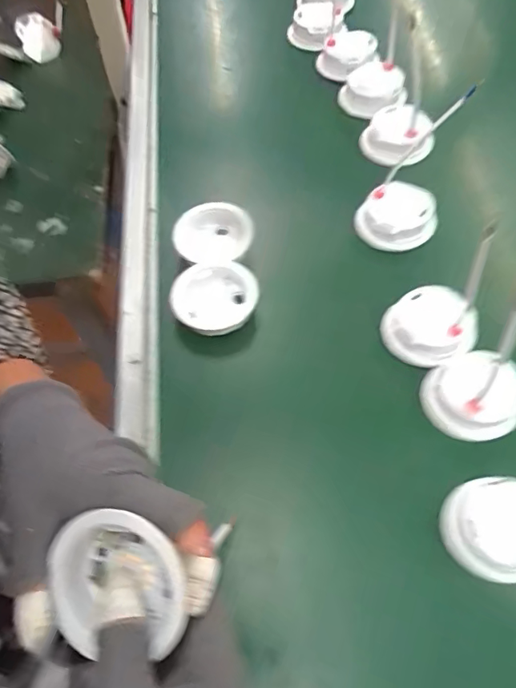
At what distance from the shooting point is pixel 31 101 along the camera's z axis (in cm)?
68.6

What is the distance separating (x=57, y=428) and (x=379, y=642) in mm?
532

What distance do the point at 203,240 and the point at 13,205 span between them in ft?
0.790

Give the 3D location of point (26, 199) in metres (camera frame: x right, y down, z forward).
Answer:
(-0.263, -0.159, 0.571)

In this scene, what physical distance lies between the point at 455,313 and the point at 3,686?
46.4cm

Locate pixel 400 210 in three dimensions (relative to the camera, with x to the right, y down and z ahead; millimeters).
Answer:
(134, -122, 492)

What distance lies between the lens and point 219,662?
0.617 feet

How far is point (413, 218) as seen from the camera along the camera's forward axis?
0.489 meters

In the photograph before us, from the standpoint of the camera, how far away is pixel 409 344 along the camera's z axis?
16.41 inches

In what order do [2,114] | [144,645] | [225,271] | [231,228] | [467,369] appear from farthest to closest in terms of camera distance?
[2,114], [231,228], [225,271], [467,369], [144,645]

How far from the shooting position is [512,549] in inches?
12.58

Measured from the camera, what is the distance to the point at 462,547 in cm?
33.3

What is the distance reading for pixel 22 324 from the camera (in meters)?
0.341

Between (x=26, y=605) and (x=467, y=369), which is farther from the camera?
(x=467, y=369)

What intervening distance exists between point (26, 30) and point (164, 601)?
0.781m

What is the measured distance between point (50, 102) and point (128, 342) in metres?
0.426

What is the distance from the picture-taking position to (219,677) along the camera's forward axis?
0.184 metres

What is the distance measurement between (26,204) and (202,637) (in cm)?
52.5

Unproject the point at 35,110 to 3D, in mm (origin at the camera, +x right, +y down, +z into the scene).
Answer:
(-297, -303, 685)

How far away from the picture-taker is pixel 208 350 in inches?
17.35

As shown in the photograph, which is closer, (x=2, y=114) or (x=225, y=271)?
(x=225, y=271)

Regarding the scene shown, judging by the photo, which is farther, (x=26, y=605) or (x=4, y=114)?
(x=4, y=114)

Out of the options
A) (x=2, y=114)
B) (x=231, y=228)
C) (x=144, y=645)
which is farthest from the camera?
(x=2, y=114)
